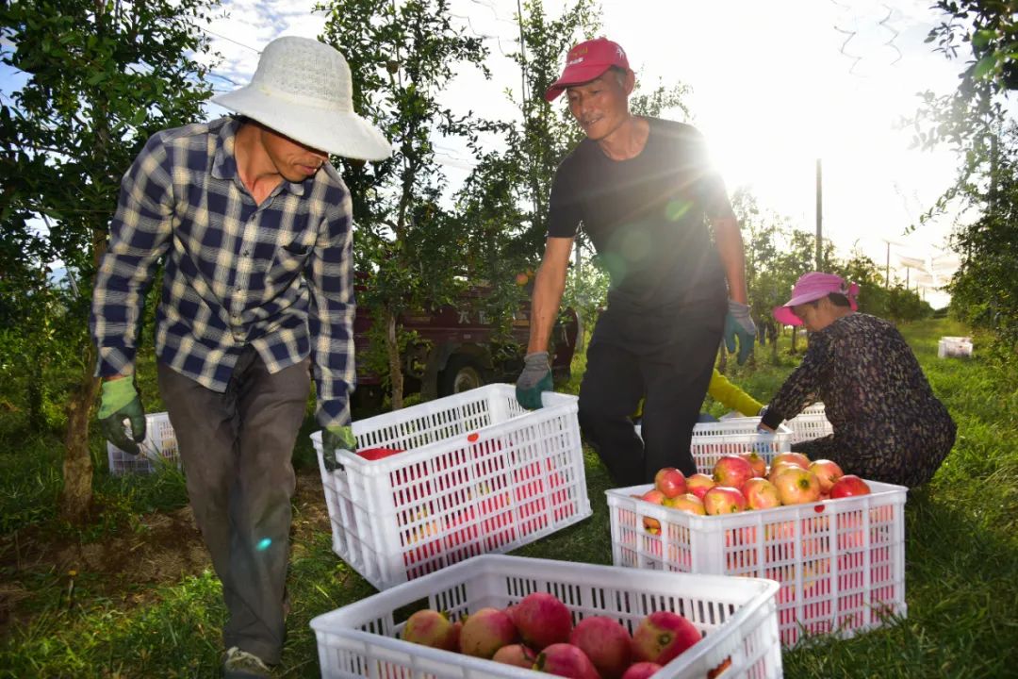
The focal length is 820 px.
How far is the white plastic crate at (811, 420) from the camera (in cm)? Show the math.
Endpoints: (791, 441), (831, 425)
Real size ≈ 30.0 cm
Size in the image = √((831 - 791)² + (441 - 425)²) = 43 px
Depth = focal length × real size / size in the image = 820 × 30.0 / 43 = 572.1 cm
